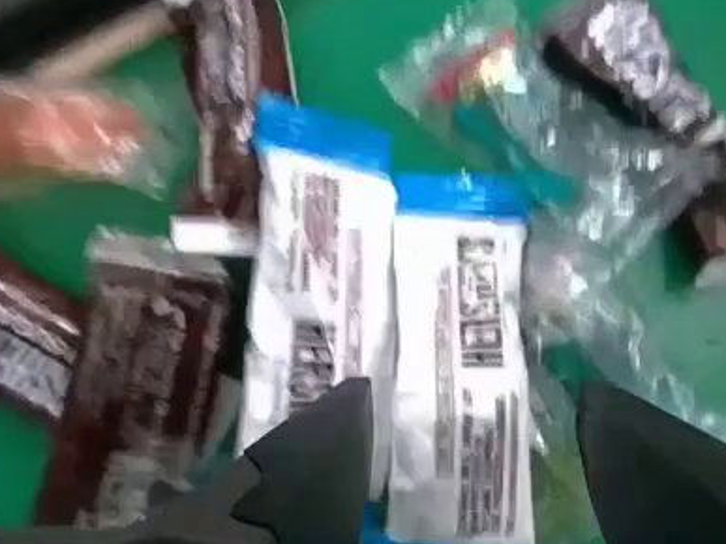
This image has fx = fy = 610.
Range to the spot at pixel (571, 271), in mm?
The depth is 135 mm.
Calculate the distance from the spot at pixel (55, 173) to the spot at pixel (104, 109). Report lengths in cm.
It's about 1.8 cm.
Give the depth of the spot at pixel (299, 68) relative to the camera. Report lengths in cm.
15.0 cm, roughly.
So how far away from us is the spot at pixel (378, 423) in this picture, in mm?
I'd say 110 mm.
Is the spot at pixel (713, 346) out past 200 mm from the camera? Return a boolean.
False
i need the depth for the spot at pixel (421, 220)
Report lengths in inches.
Roughly 4.9 in.
